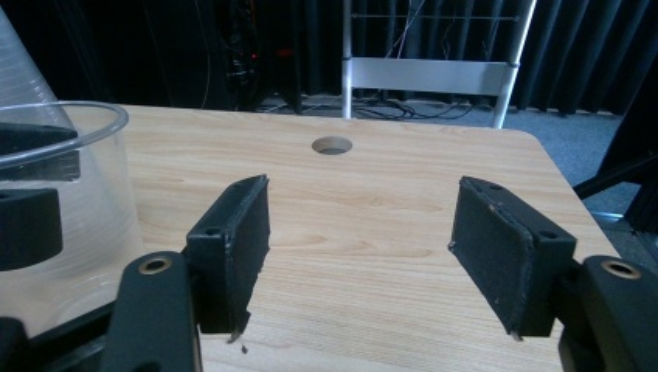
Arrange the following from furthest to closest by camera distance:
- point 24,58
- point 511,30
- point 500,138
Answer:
point 511,30 → point 500,138 → point 24,58

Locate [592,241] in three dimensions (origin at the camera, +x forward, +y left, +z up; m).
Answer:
(0.268, -0.212, -0.045)

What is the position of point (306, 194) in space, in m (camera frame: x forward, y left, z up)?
(0.330, 0.021, -0.009)

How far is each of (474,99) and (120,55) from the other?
1.89 meters

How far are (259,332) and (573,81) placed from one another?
2286 mm

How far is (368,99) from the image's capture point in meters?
2.17

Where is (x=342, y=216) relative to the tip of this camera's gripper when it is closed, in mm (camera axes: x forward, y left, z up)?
(188, -4, -21)

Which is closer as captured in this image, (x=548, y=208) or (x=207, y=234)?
(x=207, y=234)

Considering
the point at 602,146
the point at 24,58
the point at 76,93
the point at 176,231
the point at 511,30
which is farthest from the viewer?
the point at 511,30

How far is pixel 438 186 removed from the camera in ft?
1.10

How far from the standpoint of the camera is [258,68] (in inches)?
78.89

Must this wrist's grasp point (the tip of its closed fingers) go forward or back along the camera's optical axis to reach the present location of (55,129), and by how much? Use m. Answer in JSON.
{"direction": "forward", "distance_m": 0.036}

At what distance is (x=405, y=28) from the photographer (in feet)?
6.17

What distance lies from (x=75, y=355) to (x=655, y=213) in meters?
1.49

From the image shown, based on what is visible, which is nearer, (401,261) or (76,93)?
(401,261)

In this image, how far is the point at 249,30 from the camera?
199.0 cm

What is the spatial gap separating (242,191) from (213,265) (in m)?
0.03

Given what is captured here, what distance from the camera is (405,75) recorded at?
1624 mm

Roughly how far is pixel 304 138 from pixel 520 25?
4.507 ft

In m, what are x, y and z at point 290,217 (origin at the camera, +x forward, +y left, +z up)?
(0.300, 0.033, -0.029)

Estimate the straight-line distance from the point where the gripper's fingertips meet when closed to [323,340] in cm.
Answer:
12.6

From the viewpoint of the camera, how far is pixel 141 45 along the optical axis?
4.455ft

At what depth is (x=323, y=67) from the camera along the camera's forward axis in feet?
7.19

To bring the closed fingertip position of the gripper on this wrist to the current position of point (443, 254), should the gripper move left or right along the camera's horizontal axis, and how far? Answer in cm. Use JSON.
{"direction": "right", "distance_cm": 7.9}

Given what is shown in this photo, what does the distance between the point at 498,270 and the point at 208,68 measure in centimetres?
158.8

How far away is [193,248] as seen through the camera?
0.230 ft

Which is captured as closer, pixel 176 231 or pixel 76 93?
pixel 176 231
